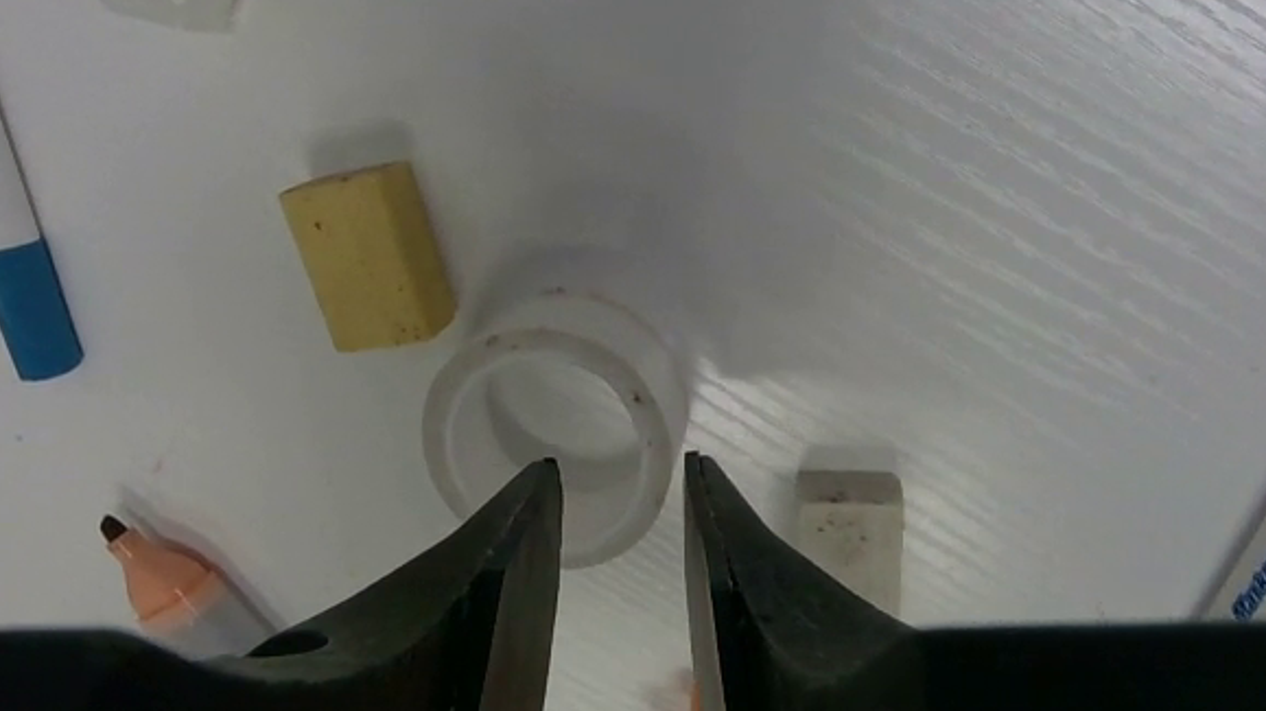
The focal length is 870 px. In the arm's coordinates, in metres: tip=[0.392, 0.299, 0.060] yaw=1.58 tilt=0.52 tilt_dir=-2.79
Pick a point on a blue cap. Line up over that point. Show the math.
Blue cap: at (18, 274)
Spot straight below the gripper: (633, 448)
Error right in the image ≈ -0.135 m
Error up in the image ≈ 0.025 m
Image right, in the arm's axes = (cos(yaw), sin(yaw)) = (cos(1.58), sin(1.58)) = (-0.009, 1.000)
Image up, in the arm's axes = (-sin(yaw), cos(yaw)) = (-1.000, -0.009)
Move = error right × image right + error up × image up = -0.135 × (-0.009, 1.000) + 0.025 × (-1.000, -0.009) = (-0.024, -0.135) m
New position = tip + move = (0.392, 0.299) + (-0.024, -0.135) = (0.368, 0.164) m
Length of the move = √((-0.024)² + (-0.135)²) = 0.137 m
Lined up before moving (within 0.02 m)? 0.137 ≥ 0.02, so no
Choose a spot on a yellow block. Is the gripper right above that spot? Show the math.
Yellow block: at (357, 224)
Spot straight below the gripper: (633, 448)
Error right in the image ≈ -0.051 m
Error up in the image ≈ 0.039 m
Image right, in the arm's axes = (cos(yaw), sin(yaw)) = (cos(1.58), sin(1.58)) = (-0.009, 1.000)
Image up, in the arm's axes = (-sin(yaw), cos(yaw)) = (-1.000, -0.009)
Move = error right × image right + error up × image up = -0.051 × (-0.009, 1.000) + 0.039 × (-1.000, -0.009) = (-0.039, -0.051) m
New position = tip + move = (0.392, 0.299) + (-0.039, -0.051) = (0.353, 0.248) m
Length of the move = √((-0.039)² + (-0.051)²) = 0.064 m
Lined up (within 0.02 m)? 0.064 ≥ 0.02, so no
